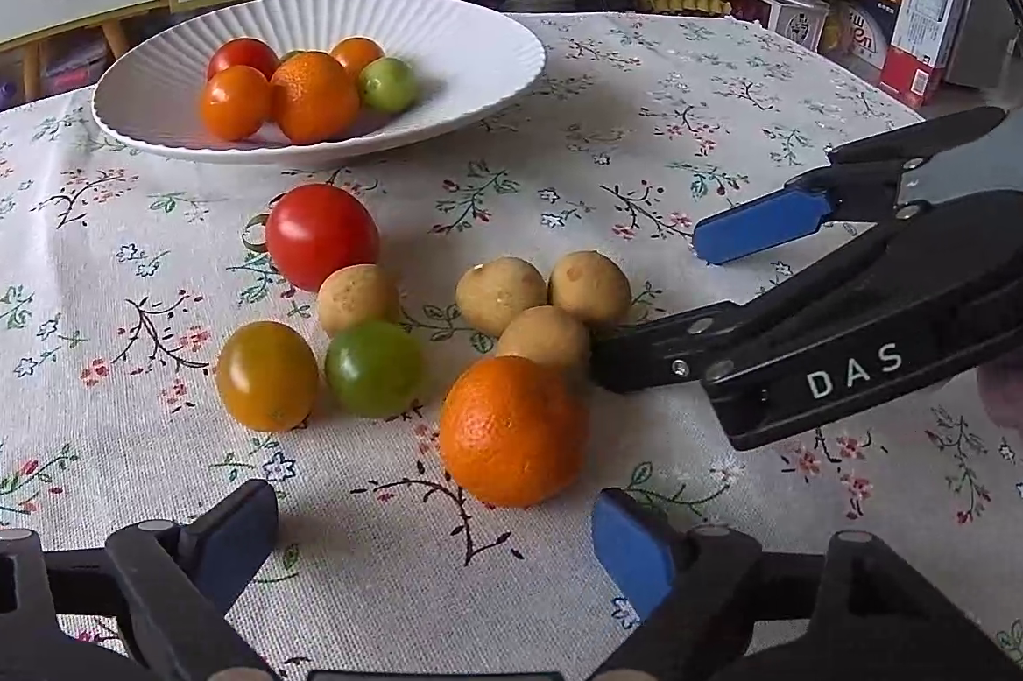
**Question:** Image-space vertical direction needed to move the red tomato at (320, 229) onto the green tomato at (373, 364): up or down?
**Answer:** down

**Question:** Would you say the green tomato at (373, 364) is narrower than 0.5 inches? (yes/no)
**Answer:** no

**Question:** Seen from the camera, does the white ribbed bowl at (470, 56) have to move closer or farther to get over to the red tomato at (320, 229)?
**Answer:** closer

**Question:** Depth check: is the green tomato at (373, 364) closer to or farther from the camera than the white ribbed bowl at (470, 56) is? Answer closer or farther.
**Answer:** closer

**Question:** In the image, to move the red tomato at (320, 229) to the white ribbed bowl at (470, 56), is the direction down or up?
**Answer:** up

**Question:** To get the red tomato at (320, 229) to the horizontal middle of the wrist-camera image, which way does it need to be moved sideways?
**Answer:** right

